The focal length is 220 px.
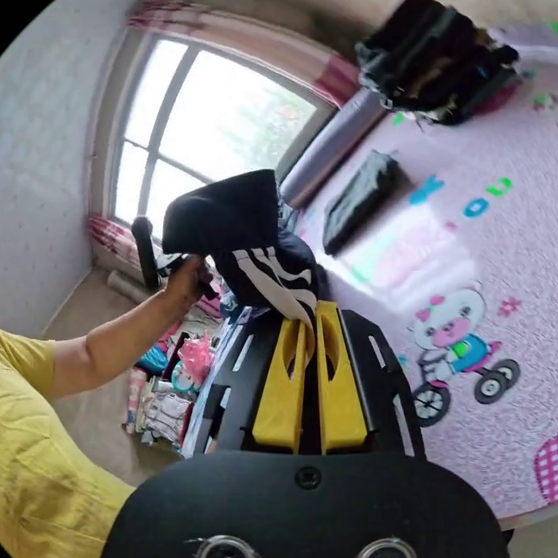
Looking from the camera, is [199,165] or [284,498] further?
[199,165]

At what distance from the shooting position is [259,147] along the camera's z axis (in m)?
2.014

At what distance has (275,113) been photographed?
1.775 metres

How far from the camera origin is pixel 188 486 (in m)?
0.037

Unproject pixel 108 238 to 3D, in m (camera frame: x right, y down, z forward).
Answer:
(-2.372, -0.611, 2.649)

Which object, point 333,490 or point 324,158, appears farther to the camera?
point 324,158

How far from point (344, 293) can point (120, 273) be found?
385.9cm

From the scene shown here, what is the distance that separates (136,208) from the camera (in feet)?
8.930

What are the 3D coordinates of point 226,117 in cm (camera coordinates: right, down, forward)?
(-53.8, -154.5, 185.1)

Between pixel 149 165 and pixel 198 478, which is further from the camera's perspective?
pixel 149 165

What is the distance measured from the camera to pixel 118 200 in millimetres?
2671

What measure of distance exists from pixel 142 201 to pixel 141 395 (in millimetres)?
2362

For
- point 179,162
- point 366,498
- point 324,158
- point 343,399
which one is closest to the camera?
point 366,498

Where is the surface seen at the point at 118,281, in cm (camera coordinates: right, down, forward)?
(-258.0, -2.5, 313.5)

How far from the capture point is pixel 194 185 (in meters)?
2.371

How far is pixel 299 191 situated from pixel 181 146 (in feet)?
4.956

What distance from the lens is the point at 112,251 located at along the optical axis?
274.8 cm

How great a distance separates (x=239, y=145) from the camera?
2026 mm

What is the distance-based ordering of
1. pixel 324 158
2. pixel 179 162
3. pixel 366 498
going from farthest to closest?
pixel 179 162 → pixel 324 158 → pixel 366 498

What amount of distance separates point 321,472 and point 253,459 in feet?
0.056

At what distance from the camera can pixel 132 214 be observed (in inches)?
109.48

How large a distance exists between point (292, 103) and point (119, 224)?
275.6cm

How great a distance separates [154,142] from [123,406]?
124.21 inches
